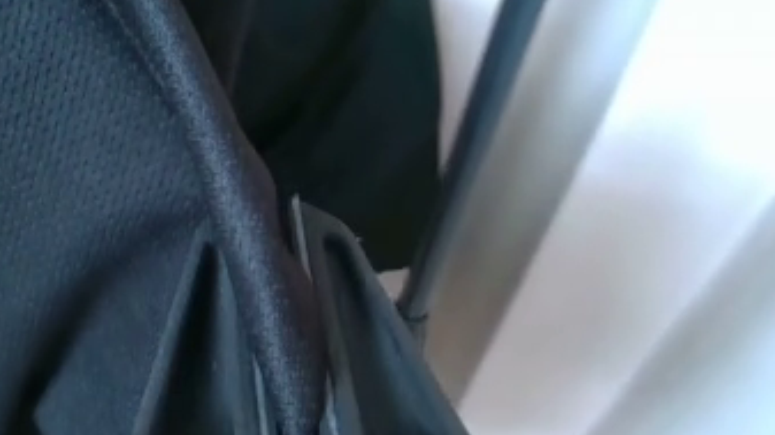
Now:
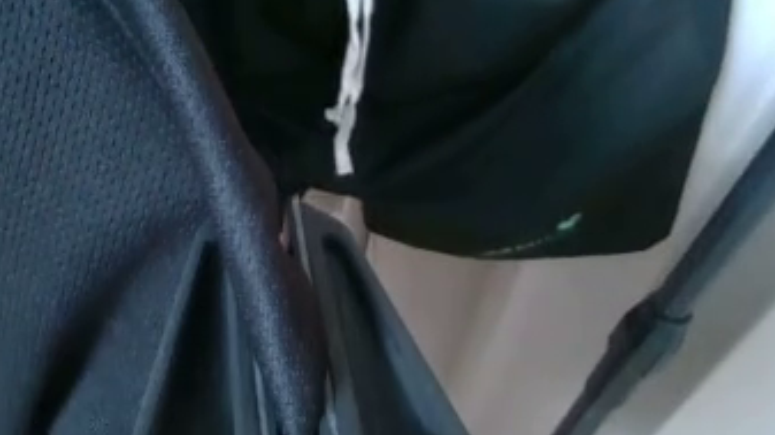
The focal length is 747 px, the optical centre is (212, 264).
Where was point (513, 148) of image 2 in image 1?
[289, 185]
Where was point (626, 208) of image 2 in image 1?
[394, 229]
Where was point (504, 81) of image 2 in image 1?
[270, 128]
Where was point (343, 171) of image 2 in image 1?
hidden
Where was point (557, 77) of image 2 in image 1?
[314, 121]
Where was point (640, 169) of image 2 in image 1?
[397, 194]
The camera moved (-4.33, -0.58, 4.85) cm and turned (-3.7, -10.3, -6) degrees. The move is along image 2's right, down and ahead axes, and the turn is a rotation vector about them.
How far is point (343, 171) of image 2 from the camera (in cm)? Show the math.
In image 1: hidden, so can't triangulate
Estimated depth: about 61.2 cm
